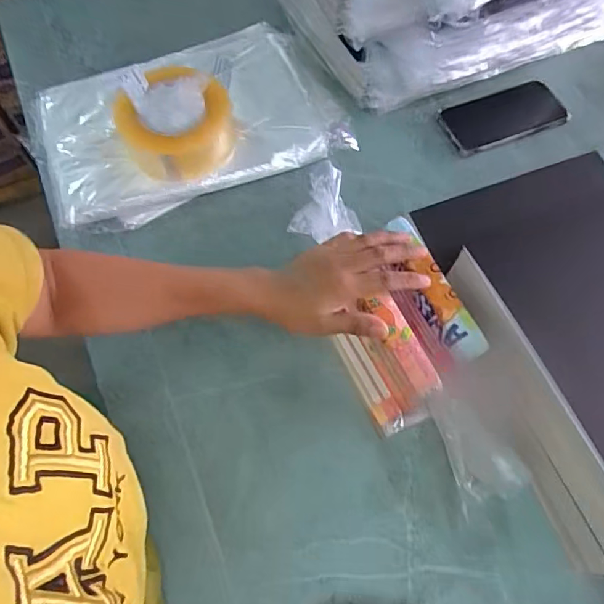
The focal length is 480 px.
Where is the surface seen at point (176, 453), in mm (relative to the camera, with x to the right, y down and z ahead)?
(-127, 154, 489)

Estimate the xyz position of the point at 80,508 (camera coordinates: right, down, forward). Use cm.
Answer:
(-12.3, 11.5, 26.8)

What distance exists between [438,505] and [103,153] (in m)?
0.565

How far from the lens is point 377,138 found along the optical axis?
0.648 meters

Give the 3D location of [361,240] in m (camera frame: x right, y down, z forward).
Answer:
(0.054, -0.056, 0.433)

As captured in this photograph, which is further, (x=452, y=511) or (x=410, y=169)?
(x=410, y=169)

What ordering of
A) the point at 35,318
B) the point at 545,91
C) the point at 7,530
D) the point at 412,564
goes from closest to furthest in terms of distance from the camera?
the point at 7,530
the point at 35,318
the point at 412,564
the point at 545,91

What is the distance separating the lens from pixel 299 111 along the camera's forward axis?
64.8 centimetres

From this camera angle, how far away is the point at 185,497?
47.3cm

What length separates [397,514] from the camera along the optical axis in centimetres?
45.8

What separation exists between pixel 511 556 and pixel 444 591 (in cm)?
7.5

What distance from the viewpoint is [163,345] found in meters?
0.527

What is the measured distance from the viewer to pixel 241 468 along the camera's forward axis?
1.582ft

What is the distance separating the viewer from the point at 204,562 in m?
0.450

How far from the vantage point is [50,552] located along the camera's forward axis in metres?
0.245

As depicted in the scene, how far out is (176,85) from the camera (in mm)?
581

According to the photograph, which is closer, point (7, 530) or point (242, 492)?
point (7, 530)

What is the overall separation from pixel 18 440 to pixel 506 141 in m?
0.652

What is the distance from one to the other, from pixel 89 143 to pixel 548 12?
59.4 centimetres

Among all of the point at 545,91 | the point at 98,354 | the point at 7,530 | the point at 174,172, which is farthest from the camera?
the point at 545,91

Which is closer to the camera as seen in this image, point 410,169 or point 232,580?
point 232,580

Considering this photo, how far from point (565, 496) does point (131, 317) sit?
0.425 metres

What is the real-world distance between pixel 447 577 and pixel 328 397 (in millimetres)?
197
